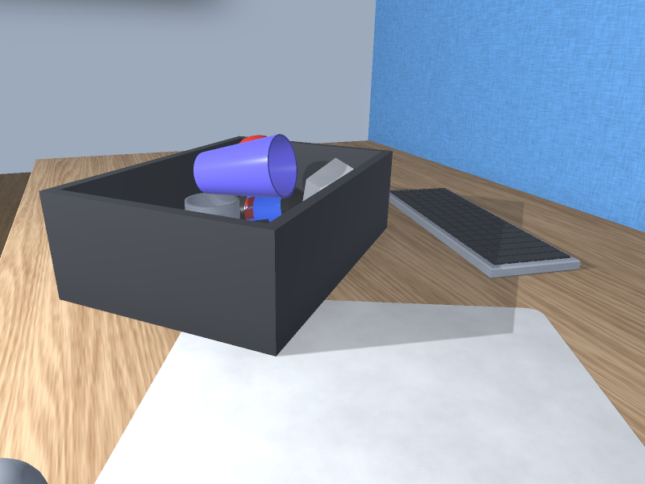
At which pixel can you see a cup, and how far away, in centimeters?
[249, 168], 57.0 centimeters

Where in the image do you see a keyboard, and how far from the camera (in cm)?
[480,235], 70.5 cm

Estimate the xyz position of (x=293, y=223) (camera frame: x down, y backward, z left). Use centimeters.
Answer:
(-1.6, -43.2, 2.5)

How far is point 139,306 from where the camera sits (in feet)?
1.597

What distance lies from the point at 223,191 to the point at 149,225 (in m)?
0.173

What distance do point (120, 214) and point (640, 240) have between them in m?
0.727

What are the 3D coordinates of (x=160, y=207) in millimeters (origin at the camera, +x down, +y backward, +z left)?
(-31, -446, 147)

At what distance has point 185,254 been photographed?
44.2 cm

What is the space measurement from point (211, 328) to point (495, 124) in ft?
2.672

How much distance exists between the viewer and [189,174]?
0.687 meters

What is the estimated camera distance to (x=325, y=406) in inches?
15.00

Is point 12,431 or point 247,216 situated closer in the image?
point 12,431

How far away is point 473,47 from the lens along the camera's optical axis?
1069 millimetres

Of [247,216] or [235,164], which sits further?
[247,216]

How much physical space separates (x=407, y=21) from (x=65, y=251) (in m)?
1.073

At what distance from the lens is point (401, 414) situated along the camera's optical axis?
37.5 centimetres

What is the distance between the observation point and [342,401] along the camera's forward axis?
388 mm

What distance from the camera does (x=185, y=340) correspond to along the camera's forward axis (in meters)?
0.463
